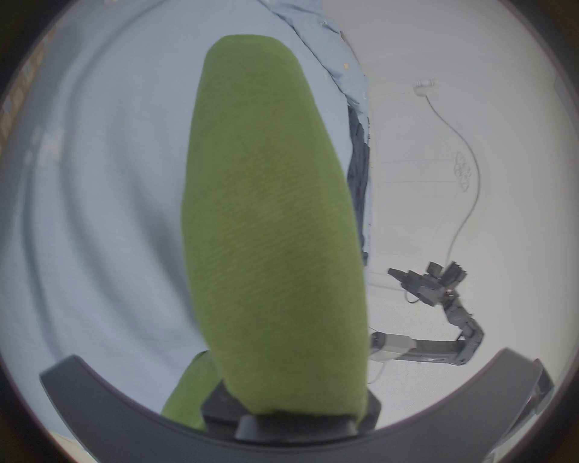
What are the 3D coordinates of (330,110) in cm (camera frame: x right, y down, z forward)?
(12.8, -37.6, 39.9)

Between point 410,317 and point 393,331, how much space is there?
137 mm

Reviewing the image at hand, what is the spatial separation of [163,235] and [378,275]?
97.0 cm

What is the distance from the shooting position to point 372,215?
0.856 m

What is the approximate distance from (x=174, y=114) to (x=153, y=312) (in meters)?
0.200

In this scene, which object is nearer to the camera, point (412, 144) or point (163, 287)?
point (163, 287)

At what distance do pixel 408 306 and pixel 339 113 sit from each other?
0.985 meters

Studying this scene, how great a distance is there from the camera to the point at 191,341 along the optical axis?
14.1 centimetres

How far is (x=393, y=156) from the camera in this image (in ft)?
2.536

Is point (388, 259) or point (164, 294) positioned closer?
point (164, 294)

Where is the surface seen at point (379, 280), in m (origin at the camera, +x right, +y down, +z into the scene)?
(0.523, 0.283, 0.805)

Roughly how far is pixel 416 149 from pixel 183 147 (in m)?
1.083

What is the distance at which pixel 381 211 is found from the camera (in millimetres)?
825

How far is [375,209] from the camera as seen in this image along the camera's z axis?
84.7 cm

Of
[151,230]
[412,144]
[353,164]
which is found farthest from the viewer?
[412,144]

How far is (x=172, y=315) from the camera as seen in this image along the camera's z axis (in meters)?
0.128

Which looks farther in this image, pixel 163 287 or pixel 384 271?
pixel 384 271

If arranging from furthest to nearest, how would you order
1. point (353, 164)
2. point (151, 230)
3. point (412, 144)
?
point (412, 144) > point (353, 164) > point (151, 230)

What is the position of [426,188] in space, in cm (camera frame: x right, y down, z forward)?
(74.4, -23.3, 65.9)

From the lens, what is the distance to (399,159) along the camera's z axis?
0.751m

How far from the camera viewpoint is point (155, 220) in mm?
117

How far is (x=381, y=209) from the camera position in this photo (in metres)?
0.824

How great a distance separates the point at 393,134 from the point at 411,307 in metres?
1.030
